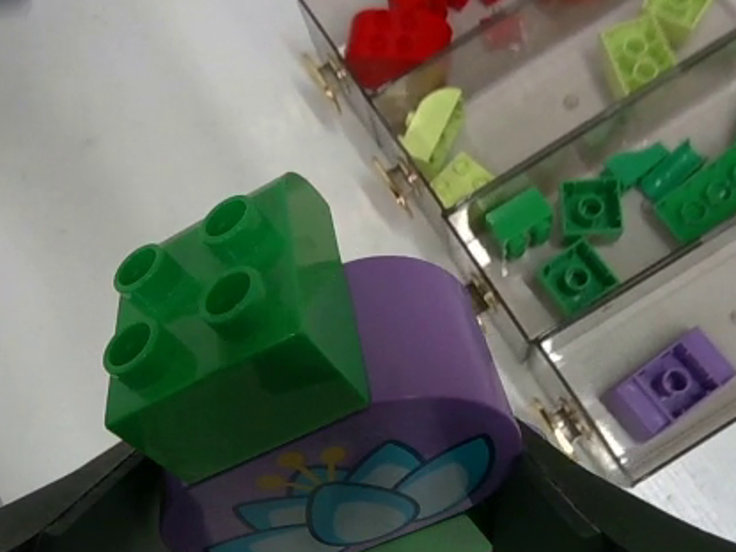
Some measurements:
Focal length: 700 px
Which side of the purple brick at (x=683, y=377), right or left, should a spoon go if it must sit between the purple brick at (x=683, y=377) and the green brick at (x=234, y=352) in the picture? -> left
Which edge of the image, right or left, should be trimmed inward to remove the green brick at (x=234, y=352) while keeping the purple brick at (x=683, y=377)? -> left
